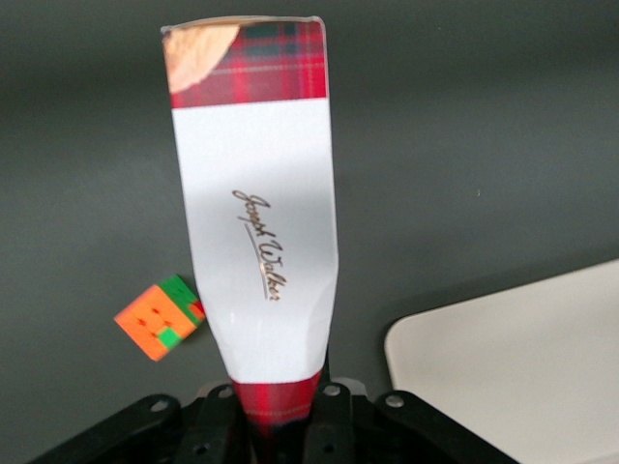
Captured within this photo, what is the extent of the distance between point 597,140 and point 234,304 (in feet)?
1.626

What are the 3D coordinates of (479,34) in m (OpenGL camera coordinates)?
(0.184, 0.224, -0.410)

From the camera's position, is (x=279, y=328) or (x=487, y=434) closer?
(x=279, y=328)

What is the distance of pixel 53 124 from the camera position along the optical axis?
1.281ft

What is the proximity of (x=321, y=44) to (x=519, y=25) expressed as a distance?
0.433 meters

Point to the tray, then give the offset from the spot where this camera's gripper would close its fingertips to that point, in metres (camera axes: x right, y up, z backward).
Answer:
(522, 367), offset (0.268, -0.107, -0.290)

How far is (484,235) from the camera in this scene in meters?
0.433

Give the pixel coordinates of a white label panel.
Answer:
(256, 222)

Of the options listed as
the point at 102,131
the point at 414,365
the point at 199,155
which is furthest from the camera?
the point at 414,365

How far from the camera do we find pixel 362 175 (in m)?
0.416

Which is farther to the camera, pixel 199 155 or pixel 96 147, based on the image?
pixel 96 147

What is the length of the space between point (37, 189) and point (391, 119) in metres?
0.387

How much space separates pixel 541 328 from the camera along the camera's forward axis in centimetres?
44.9

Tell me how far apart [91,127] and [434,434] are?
1.417 ft

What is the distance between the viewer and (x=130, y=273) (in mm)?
409

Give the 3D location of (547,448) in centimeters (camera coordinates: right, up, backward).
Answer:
(29.4, -26.3, -46.6)

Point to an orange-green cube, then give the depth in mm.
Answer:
(157, 319), 365 mm

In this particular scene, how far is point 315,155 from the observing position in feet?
0.318

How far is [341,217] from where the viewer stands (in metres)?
0.419

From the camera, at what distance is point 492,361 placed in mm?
449
